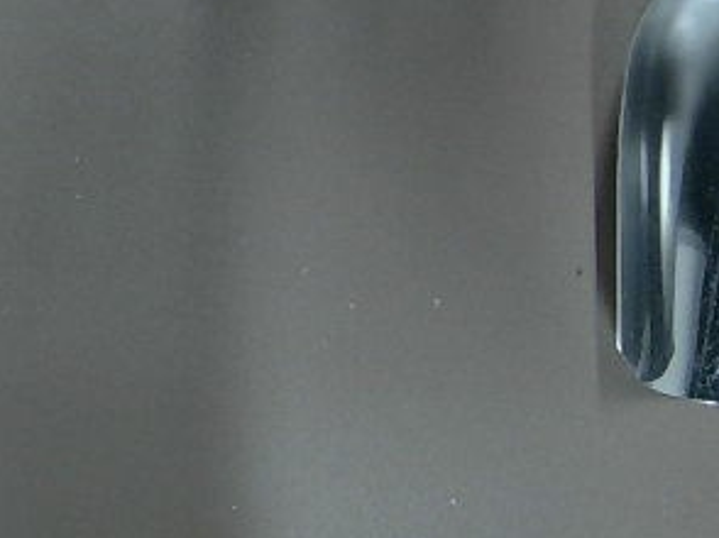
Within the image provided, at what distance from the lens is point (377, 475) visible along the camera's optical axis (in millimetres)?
365

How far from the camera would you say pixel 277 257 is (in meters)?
0.36

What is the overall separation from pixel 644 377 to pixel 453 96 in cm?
10.4

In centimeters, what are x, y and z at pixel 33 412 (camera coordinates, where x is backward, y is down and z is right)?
(-36.2, 4.7, -10.7)

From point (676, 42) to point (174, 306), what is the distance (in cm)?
17.0

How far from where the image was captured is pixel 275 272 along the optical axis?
363mm

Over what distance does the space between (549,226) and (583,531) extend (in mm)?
97

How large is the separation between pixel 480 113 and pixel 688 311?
86 millimetres

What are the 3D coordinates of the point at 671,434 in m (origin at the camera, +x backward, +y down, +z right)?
(-0.366, 0.051, 0.096)

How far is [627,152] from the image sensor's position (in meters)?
0.34

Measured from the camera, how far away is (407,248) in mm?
363

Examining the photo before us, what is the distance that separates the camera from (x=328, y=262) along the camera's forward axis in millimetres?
363

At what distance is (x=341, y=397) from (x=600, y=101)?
124mm

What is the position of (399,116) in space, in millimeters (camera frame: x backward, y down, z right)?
(-362, -49, 13)

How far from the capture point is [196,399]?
1.192ft

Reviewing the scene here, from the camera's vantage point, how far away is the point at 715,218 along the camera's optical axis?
0.34 meters

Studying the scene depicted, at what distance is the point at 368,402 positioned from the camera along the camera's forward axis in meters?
0.36

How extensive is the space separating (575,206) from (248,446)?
0.423 ft
